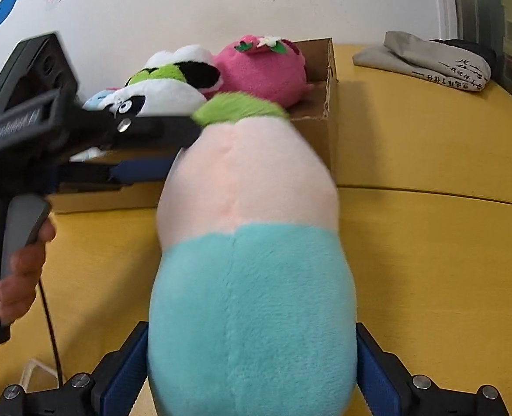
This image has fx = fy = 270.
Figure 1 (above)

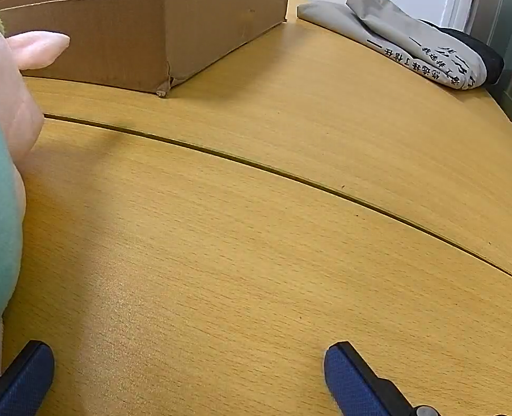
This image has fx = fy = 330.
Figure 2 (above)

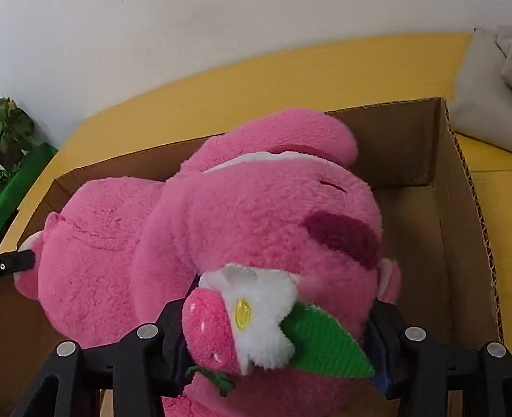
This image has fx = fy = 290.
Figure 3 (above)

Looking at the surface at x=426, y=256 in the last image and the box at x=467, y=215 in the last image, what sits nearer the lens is the box at x=467, y=215 in the last image.
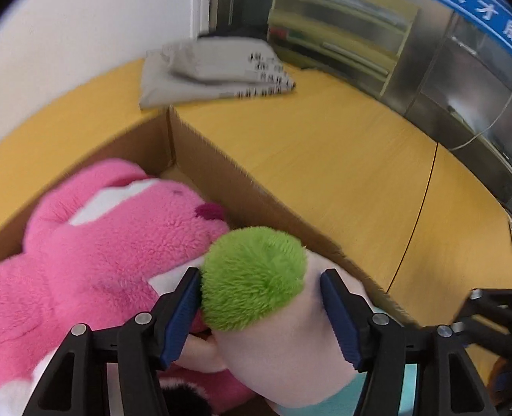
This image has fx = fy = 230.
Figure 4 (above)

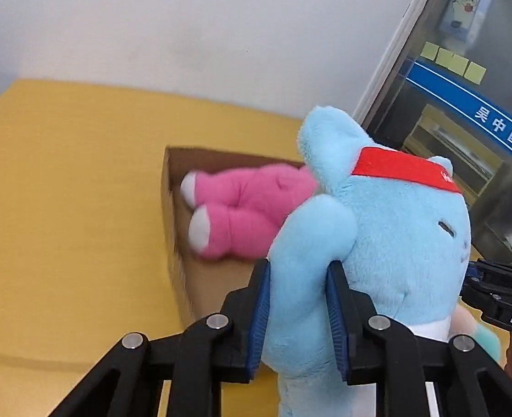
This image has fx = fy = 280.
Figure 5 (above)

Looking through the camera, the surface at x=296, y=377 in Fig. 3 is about 84 millimetres away.
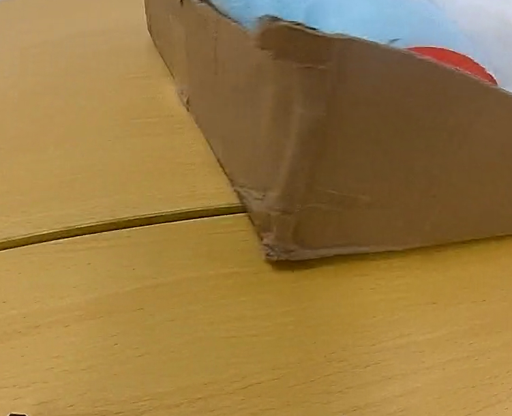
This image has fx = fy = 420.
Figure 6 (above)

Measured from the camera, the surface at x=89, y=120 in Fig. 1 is 95 millimetres away.
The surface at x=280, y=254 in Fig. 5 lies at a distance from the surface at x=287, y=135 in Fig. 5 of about 791 millimetres.
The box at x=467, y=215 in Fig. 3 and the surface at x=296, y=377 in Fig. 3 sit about 121 millimetres from each other.
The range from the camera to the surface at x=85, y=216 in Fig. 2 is 146 millimetres.
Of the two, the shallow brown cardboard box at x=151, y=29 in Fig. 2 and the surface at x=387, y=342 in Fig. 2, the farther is the shallow brown cardboard box at x=151, y=29 in Fig. 2.
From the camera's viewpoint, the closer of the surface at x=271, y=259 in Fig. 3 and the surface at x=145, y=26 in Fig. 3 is the surface at x=271, y=259 in Fig. 3.
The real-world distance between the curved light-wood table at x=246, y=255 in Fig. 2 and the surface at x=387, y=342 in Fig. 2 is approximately 75 millimetres.
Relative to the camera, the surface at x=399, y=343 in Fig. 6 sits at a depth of 177 millimetres.
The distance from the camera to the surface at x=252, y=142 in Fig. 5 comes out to 718 millimetres.
